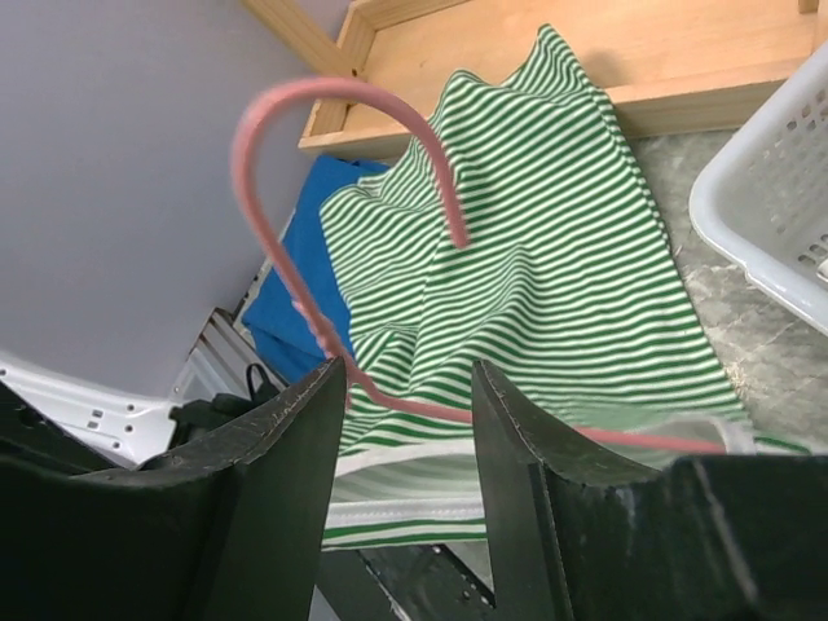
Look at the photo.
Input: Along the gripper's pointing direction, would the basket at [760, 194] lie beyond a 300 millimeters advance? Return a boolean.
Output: False
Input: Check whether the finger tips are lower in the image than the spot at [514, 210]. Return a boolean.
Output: True
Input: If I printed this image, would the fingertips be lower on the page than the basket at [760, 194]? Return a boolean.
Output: True
